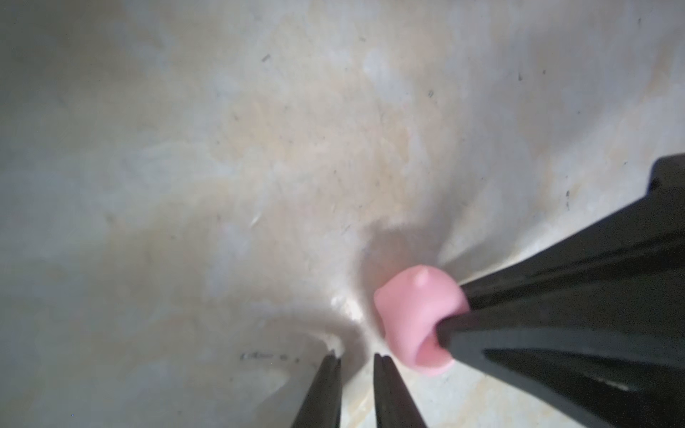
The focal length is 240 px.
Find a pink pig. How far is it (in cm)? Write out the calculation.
Pixel: (422, 296)
Edges: (385, 332), (468, 307)
Size in the image = sqrt((468 - 385)**2 + (332 - 307)**2) = 87 px
Actual size ~ 3.0 cm
Depth = focal length * actual size / size in the image = 240 * 3.0 / 87 = 8.3 cm
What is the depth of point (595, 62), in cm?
14.5
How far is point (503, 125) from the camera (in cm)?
12.0
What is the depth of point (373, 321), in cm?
9.9
